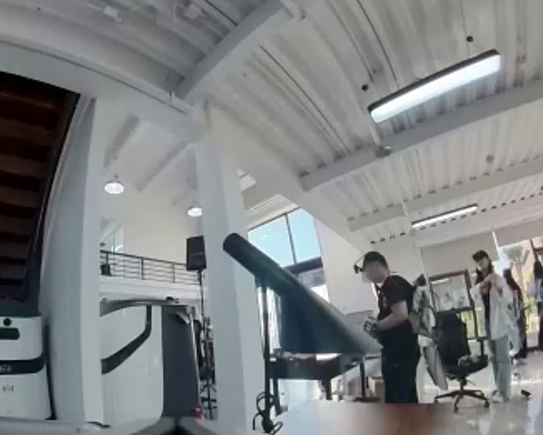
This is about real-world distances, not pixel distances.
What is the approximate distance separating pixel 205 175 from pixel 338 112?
147.1cm

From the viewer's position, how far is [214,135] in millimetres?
1984

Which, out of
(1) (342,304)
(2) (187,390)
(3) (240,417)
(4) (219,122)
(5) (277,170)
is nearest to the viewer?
(3) (240,417)

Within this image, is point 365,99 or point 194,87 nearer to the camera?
point 194,87

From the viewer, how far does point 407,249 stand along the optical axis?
589.3 centimetres

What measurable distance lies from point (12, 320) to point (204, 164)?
179.7cm

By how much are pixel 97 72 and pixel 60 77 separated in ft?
0.788

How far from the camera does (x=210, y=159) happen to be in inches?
75.57

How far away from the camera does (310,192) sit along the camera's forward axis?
357.4 centimetres

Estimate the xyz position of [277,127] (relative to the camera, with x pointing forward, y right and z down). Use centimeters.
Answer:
(258.5, 8.0, -87.0)

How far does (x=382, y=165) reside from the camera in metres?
3.500

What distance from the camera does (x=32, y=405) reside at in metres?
0.761

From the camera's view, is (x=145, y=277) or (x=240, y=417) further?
(x=145, y=277)

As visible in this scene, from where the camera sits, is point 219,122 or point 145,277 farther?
point 145,277

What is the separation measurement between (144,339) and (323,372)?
4.072 ft

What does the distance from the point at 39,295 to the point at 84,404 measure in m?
2.049

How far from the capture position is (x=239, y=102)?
2.221 metres

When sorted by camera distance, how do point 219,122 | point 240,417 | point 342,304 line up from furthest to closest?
point 342,304 → point 219,122 → point 240,417

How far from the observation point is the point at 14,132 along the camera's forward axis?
124.4cm

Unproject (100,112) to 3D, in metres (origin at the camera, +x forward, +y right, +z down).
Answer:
(1.462, -1.064, -0.791)

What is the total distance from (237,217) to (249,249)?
130.8 centimetres

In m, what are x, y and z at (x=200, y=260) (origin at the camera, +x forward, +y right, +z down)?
(2.171, -0.617, 0.372)

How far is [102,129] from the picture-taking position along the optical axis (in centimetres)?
141.6
